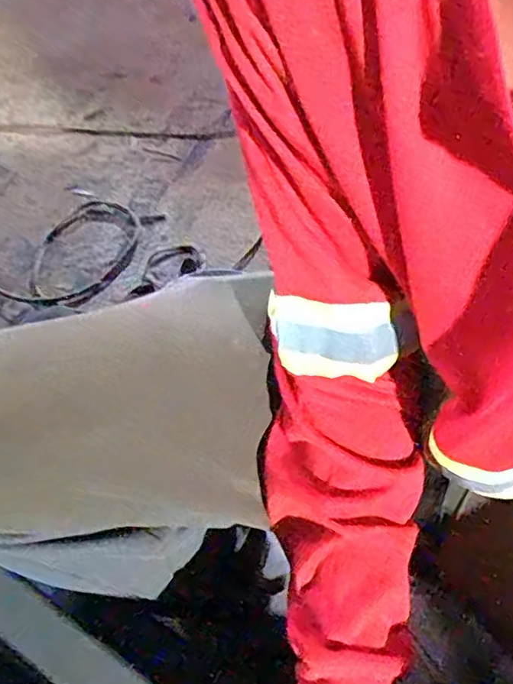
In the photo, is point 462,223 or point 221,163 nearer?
point 462,223

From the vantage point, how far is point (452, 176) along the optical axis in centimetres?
24.1

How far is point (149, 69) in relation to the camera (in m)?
1.376

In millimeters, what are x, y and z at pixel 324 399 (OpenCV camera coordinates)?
(41, 34, 352)

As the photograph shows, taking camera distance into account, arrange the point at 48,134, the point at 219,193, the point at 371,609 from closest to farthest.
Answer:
the point at 371,609 → the point at 219,193 → the point at 48,134

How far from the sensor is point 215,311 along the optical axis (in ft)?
1.343

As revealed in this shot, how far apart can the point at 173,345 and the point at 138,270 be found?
0.662 meters

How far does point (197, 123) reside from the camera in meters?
1.273

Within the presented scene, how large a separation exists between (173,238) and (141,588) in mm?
718

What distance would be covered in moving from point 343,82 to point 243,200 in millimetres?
871

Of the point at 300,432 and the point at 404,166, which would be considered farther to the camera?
the point at 300,432

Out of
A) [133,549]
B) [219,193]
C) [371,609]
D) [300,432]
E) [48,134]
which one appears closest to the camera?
[371,609]

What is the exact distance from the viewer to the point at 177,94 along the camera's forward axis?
1302mm

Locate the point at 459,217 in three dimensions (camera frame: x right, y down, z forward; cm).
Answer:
(8.5, -5.2, 25.1)

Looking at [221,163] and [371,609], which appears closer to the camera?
[371,609]

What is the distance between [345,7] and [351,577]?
263mm

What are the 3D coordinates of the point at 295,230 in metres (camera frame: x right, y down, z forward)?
(0.021, -0.057, 0.318)

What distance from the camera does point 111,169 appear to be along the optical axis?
1217mm

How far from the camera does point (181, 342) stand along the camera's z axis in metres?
0.399

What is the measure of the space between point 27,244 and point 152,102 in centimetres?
41.9

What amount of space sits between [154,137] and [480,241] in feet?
3.617

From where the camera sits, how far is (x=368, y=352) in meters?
0.335

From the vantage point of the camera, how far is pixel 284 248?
0.325m
